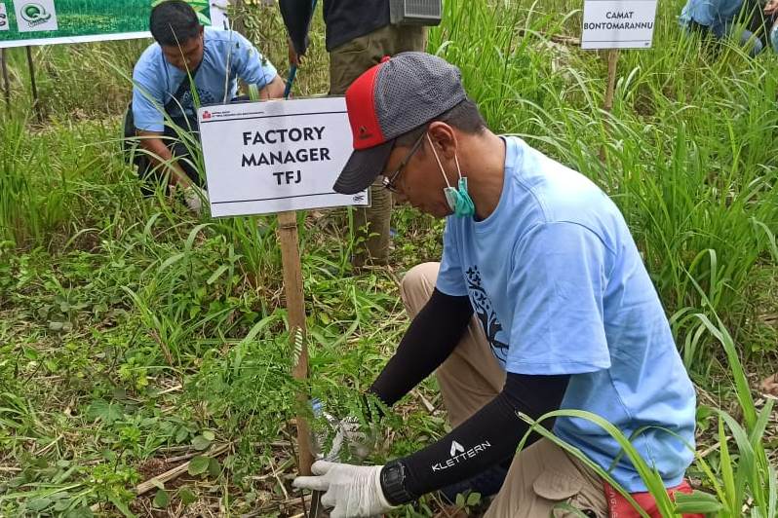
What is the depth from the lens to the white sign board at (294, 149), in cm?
146.0
